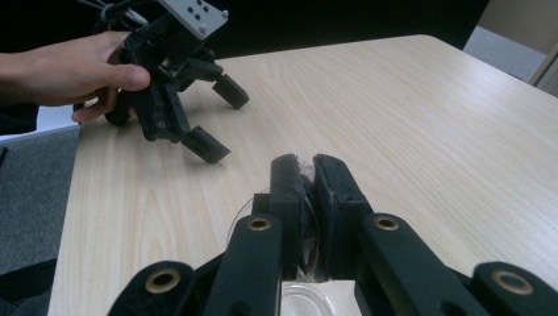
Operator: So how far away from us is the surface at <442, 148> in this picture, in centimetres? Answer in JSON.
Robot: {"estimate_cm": 30.4}
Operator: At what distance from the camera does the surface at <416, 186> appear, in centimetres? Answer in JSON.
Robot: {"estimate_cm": 26.4}
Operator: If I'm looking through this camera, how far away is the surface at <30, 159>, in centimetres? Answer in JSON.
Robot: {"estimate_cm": 118.8}
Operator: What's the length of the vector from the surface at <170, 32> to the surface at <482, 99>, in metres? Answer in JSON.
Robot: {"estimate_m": 0.388}
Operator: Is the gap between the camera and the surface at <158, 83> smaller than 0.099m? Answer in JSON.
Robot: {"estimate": false}
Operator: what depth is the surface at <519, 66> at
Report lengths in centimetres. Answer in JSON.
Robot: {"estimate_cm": 162.3}
